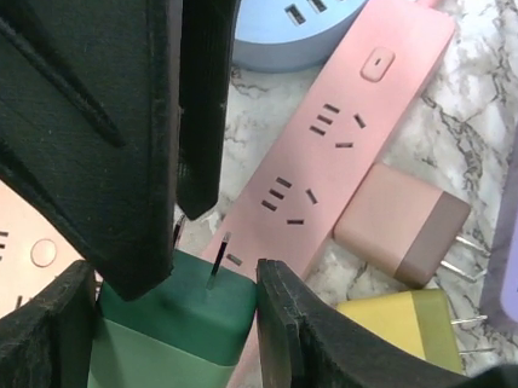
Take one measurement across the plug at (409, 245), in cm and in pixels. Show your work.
Actual size ≈ 4.2 cm
Edges: (392, 276), (440, 190)
Size in the image = √((440 - 392)² + (276 - 190)²) = 98 px
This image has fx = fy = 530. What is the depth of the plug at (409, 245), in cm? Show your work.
Distance = focal length · actual size / size in the image = 530 · 4.2 / 98 = 22.7 cm
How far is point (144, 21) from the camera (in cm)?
9.7
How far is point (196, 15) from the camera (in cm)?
15.7
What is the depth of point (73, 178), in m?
0.110
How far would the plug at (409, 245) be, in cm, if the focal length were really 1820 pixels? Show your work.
Distance = focal length · actual size / size in the image = 1820 · 4.2 / 98 = 78.0 cm
